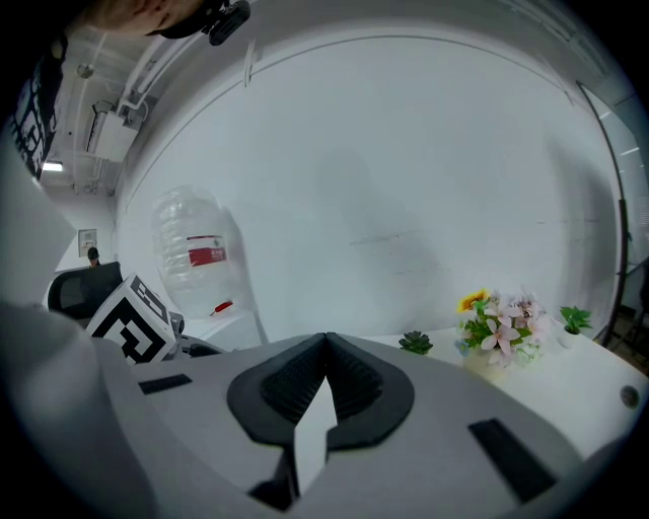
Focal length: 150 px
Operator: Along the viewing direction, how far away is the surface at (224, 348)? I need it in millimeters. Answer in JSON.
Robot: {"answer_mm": 439}
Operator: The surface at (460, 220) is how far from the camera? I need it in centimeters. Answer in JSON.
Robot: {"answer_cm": 39.2}
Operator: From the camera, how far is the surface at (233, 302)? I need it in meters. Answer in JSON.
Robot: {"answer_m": 0.579}
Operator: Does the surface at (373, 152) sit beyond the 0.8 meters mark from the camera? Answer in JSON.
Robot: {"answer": false}
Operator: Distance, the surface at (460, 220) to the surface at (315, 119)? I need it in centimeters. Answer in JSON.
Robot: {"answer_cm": 63.3}
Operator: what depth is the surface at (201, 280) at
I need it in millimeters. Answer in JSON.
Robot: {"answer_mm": 455}
